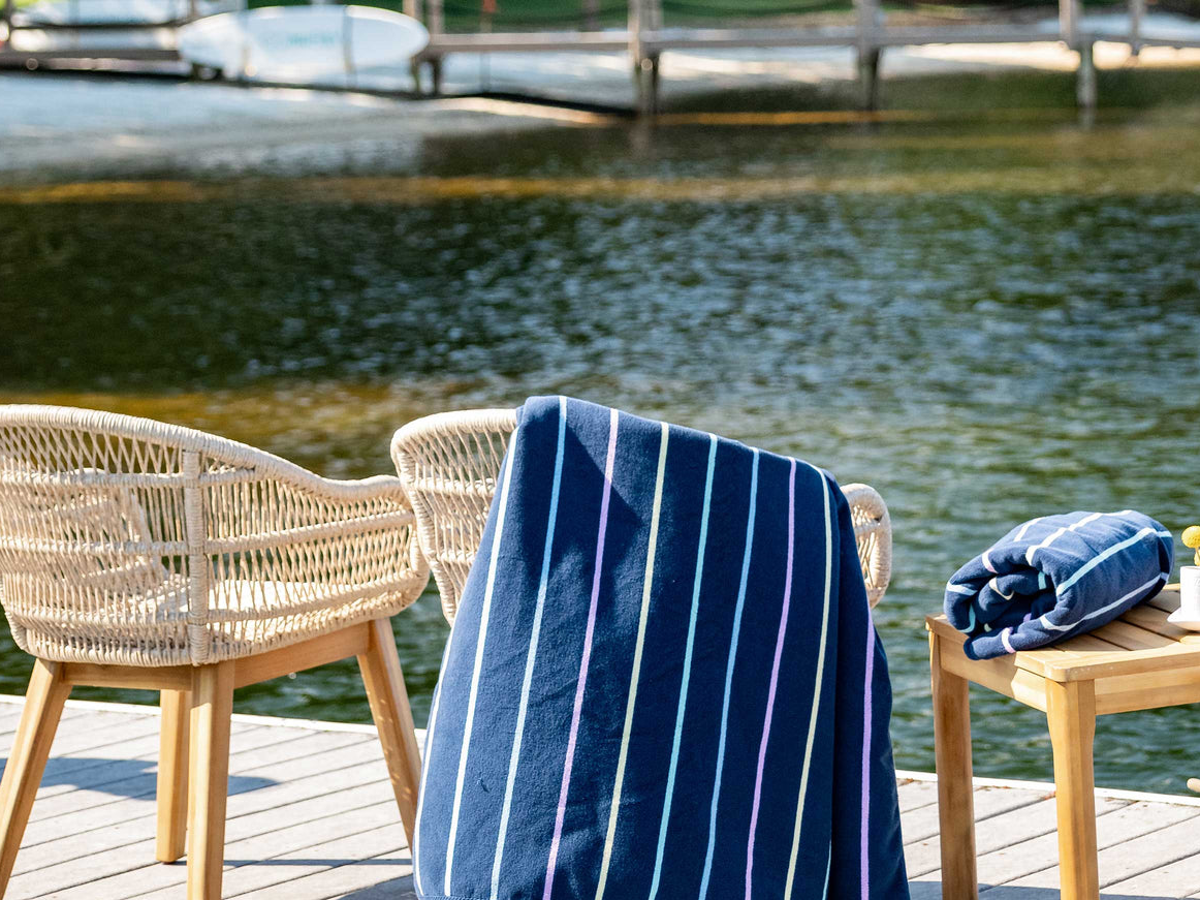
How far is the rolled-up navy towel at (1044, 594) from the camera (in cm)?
506.9
